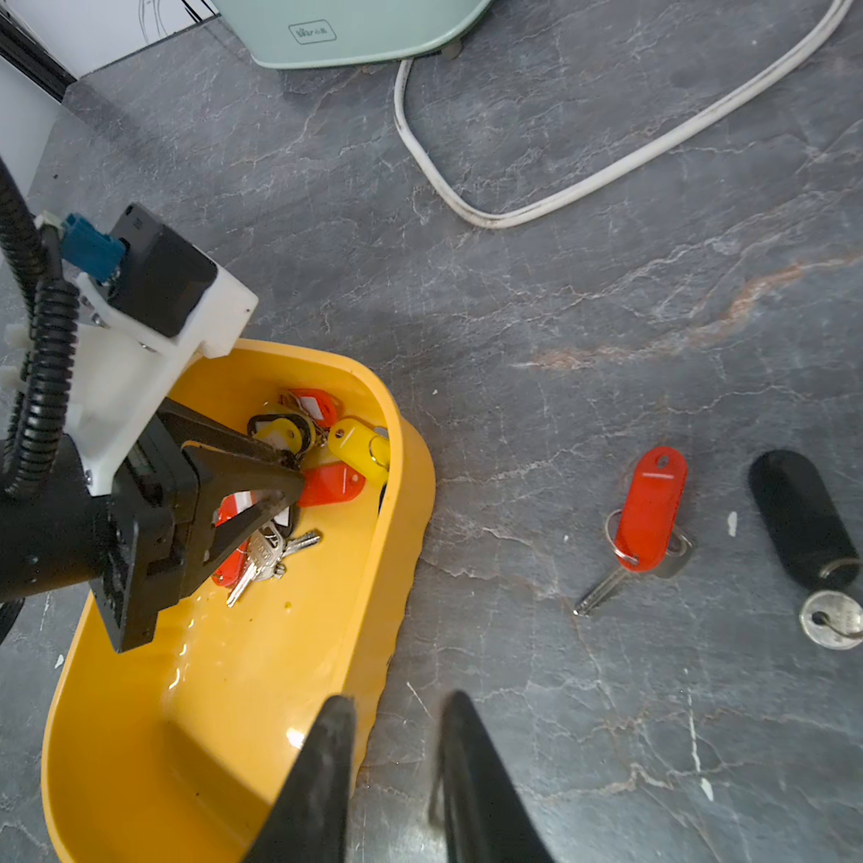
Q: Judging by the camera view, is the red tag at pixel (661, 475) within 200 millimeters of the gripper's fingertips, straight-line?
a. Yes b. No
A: a
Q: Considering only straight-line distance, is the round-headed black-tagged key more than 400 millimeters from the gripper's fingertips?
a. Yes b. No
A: b
